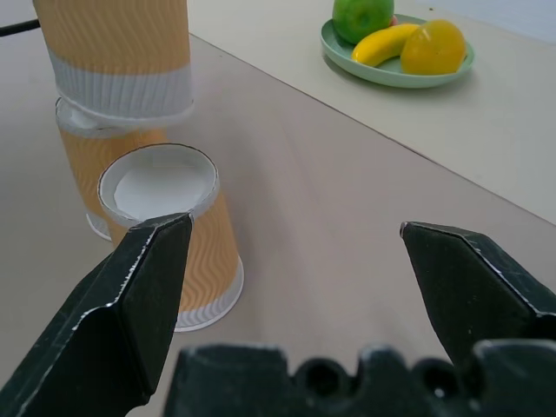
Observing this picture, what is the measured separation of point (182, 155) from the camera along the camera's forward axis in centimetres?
16.8

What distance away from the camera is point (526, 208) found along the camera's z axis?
0.888 ft

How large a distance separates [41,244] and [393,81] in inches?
14.11

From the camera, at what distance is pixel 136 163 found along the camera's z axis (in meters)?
0.16

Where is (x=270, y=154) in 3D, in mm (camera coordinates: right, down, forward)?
(-3, -48, 306)

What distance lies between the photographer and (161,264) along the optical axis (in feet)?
0.24

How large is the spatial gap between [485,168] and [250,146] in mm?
210

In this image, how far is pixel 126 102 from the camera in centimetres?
16.0

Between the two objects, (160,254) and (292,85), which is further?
(292,85)

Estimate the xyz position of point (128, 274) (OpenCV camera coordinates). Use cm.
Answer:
(-2.7, 1.2, 6.3)

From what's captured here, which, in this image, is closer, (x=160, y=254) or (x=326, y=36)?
(x=160, y=254)

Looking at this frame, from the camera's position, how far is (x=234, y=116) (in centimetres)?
34.7

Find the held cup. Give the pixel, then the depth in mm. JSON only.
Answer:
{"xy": [122, 51], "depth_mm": 145}

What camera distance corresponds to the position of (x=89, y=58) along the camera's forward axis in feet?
0.48

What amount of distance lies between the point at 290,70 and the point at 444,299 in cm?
39.0

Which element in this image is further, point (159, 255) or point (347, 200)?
point (347, 200)

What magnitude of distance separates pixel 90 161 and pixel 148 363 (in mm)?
159

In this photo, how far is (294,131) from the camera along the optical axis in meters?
0.33
